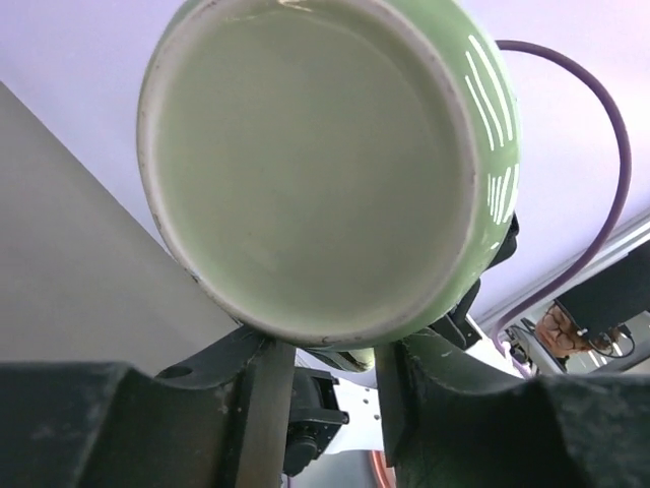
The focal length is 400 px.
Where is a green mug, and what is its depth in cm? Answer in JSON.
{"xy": [328, 142], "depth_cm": 8.9}
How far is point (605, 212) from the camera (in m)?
0.701
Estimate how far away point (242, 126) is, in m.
0.094
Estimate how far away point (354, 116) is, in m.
0.085
